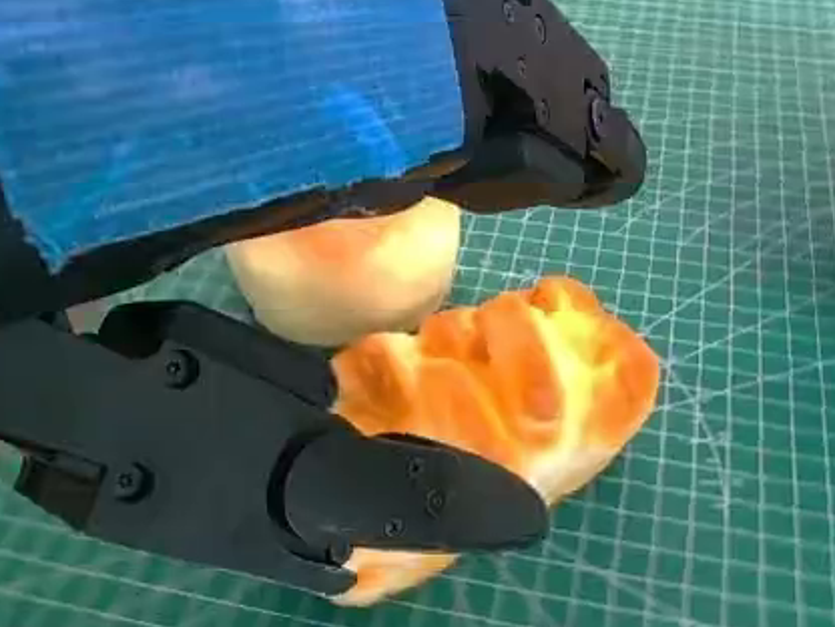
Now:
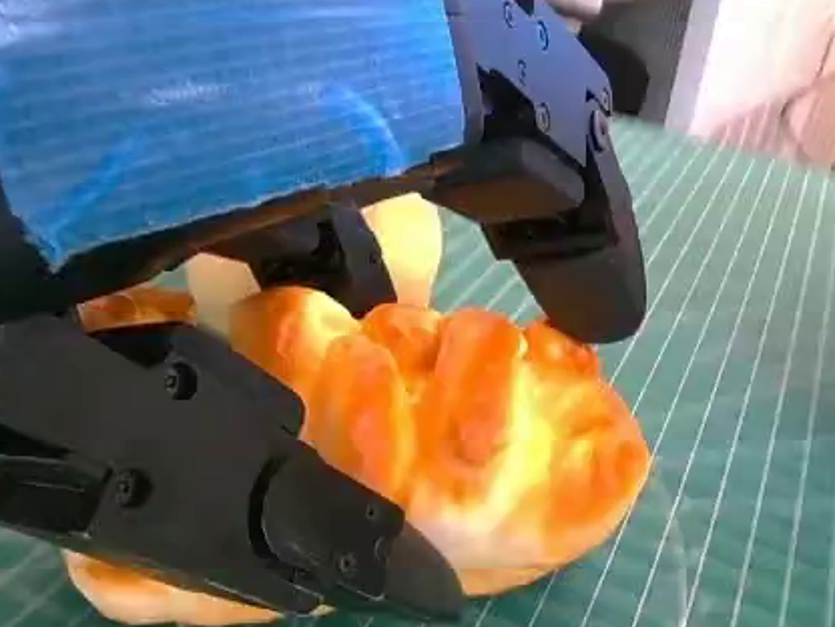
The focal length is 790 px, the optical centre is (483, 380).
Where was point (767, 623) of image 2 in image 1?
[785, 484]
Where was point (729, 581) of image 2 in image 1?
[751, 457]
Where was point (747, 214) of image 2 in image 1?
[691, 58]
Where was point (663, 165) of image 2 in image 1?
[600, 14]
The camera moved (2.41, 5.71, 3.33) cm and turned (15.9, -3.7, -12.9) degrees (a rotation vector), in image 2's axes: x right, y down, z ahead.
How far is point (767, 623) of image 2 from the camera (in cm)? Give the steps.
In image 1: (785, 484)
Lens distortion: small
Corrected for the turn = (785, 484) rotated by (-15.9, 3.7, 12.9) degrees = (815, 809)
Parallax in y = 809 − 623 = 186 px
Pixels from centre = 809 − 380 = 429 px
Depth = (focal length × move down − pixels from centre × move ahead) / parallax = (790 × 5.71 − 429 × 3.33) / 186 = (4510.9 − 1428.57) / 186 = 3082.33 / 186 = 16.6 cm
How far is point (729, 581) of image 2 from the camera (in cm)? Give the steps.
In image 1: (751, 457)
Lens distortion: small
Corrected for the turn = (751, 457) rotated by (-15.9, 3.7, 12.9) degrees = (781, 767)
Parallax in y = 767 − 581 = 186 px
Pixels from centre = 767 − 380 = 387 px
Depth = (focal length × move down − pixels from centre × move ahead) / parallax = (790 × 5.71 − 387 × 3.33) / 186 = (4510.9 − 1288.71) / 186 = 3222.19 / 186 = 17.3 cm
